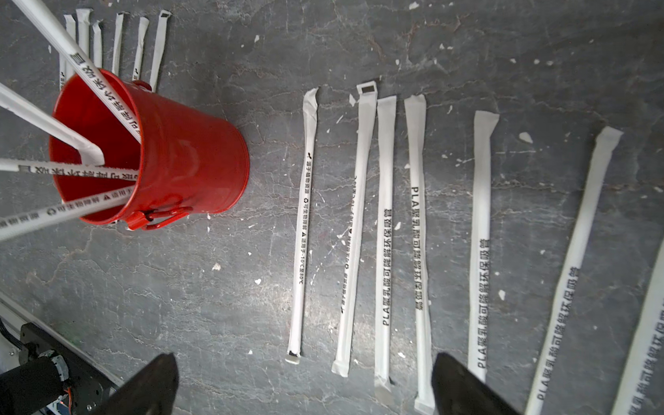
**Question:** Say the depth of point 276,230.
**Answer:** 25.2 cm

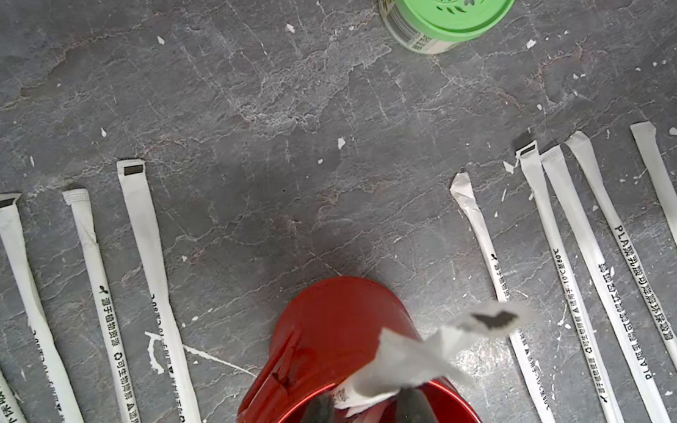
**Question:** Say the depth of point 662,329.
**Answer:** 27.8 cm

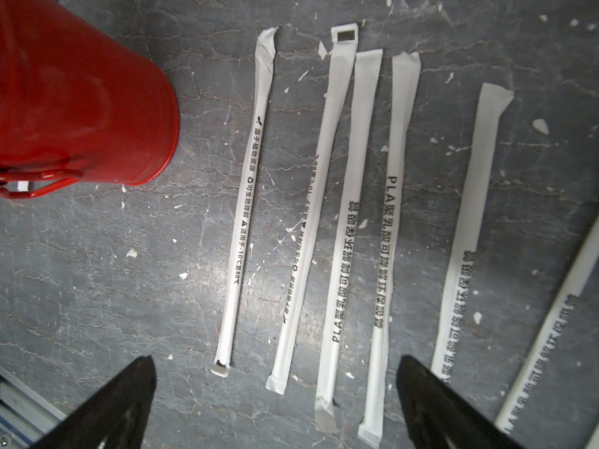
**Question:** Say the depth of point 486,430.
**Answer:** 6.4 cm

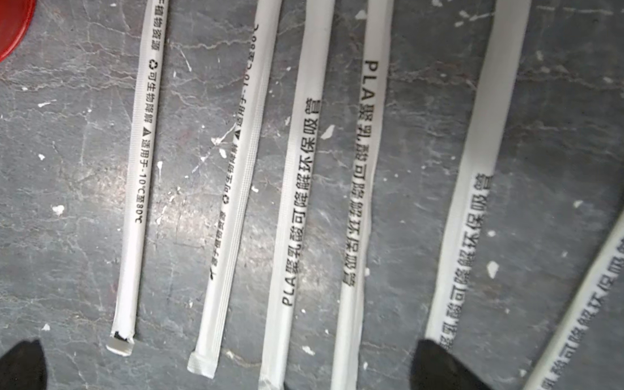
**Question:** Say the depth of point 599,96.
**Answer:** 15.8 cm

